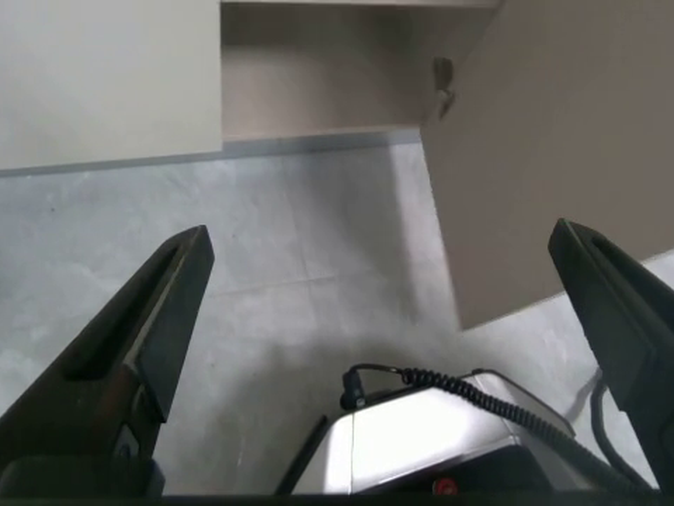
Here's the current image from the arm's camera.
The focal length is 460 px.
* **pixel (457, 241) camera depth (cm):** 80.9
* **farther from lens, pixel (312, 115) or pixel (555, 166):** pixel (312, 115)
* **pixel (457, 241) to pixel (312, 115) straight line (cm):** 34.3
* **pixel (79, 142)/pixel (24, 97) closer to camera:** pixel (24, 97)
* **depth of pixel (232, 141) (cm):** 77.8
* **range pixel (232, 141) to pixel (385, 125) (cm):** 28.4
